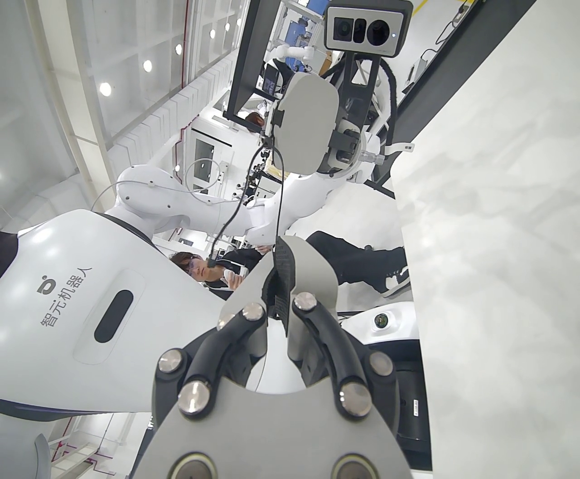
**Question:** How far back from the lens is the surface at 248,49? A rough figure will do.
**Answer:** 62 cm

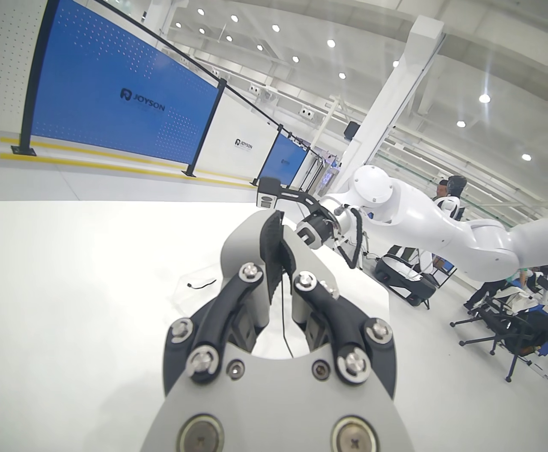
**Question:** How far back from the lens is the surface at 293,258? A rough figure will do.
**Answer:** 11 cm

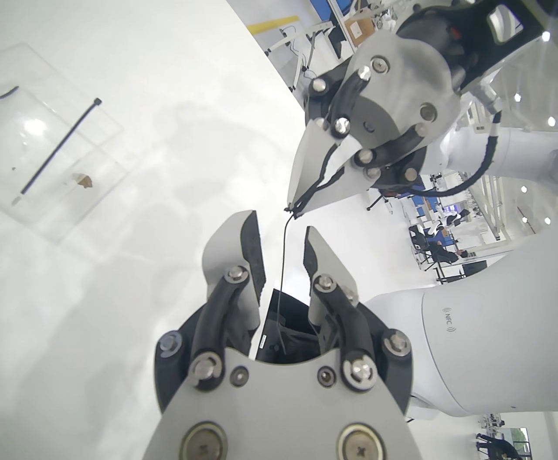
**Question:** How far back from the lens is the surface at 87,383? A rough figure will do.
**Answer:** 13 cm

